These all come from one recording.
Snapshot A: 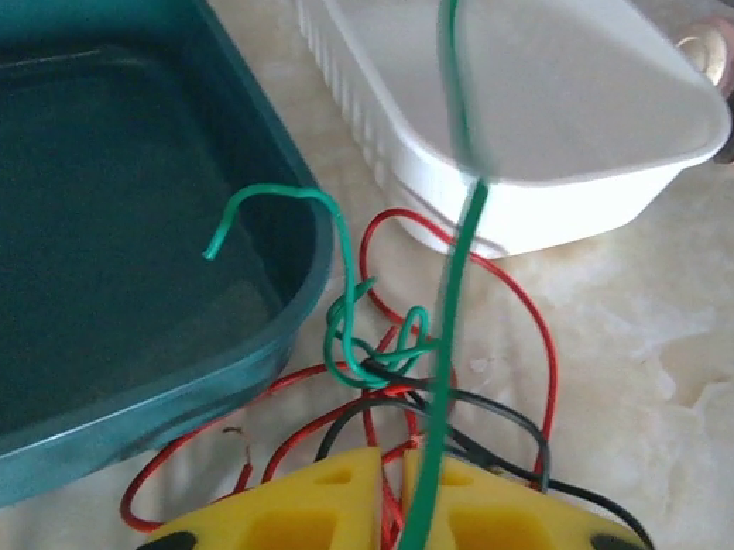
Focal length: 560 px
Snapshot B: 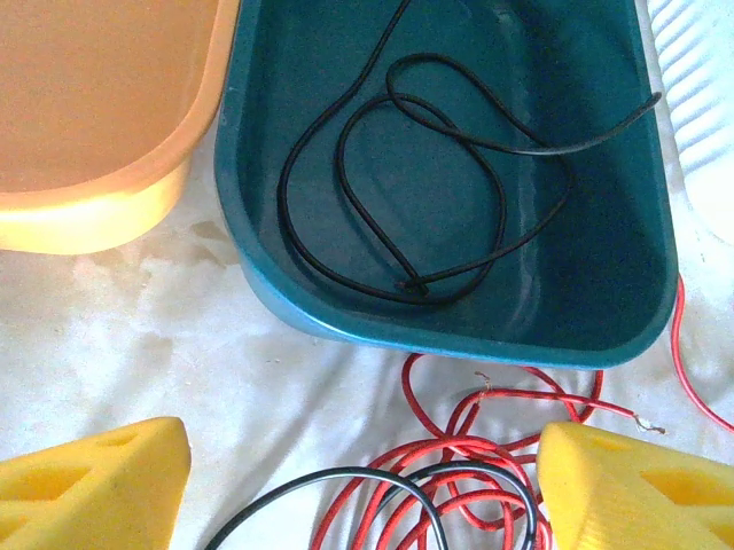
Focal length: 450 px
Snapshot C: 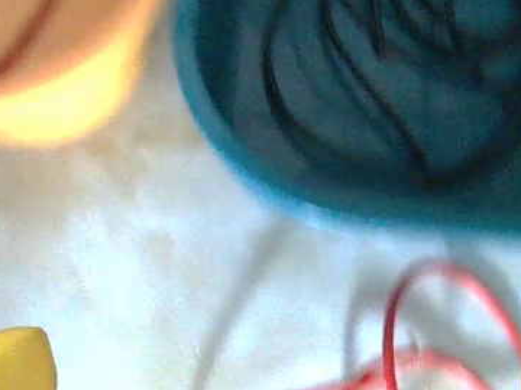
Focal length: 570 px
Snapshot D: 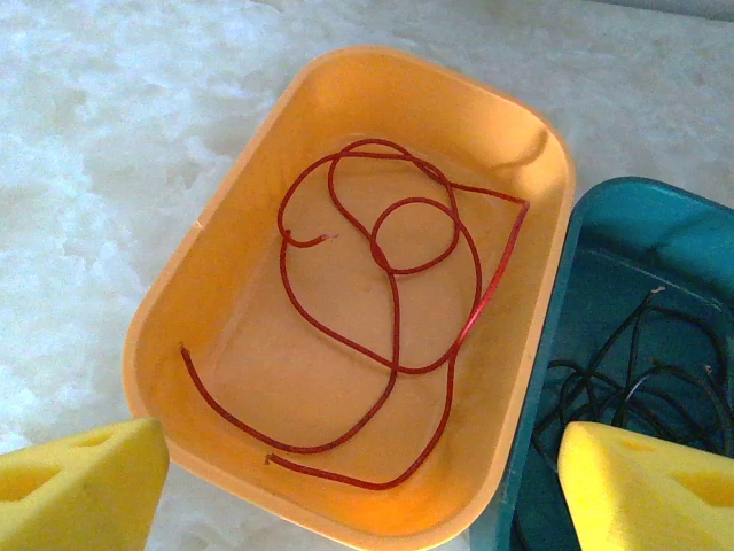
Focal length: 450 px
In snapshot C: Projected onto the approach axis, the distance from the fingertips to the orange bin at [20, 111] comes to 5.0 centimetres.
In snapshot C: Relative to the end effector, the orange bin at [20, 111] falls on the left.
